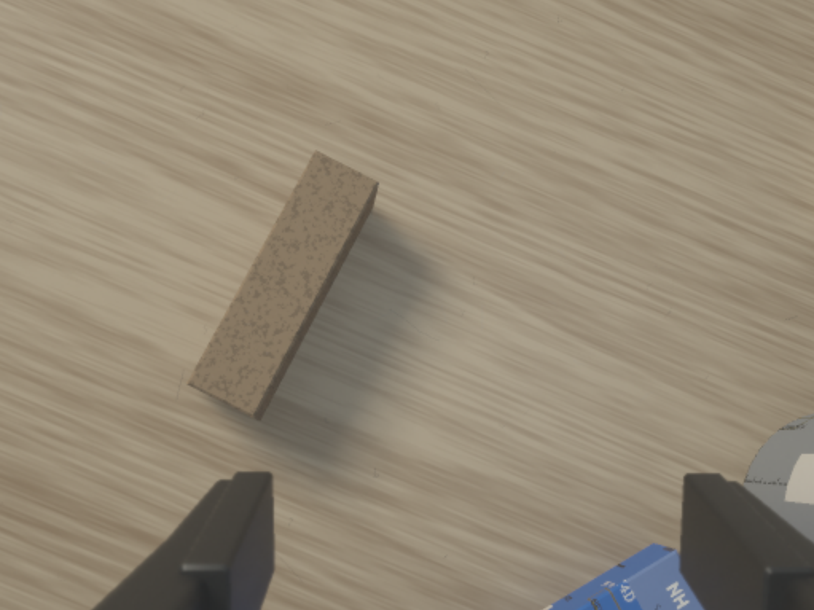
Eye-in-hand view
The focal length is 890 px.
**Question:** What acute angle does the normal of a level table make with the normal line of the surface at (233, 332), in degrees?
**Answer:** 0

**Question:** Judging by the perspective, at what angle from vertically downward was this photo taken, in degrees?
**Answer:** 11

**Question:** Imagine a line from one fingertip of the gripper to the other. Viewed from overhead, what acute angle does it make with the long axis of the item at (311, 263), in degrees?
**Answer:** 64

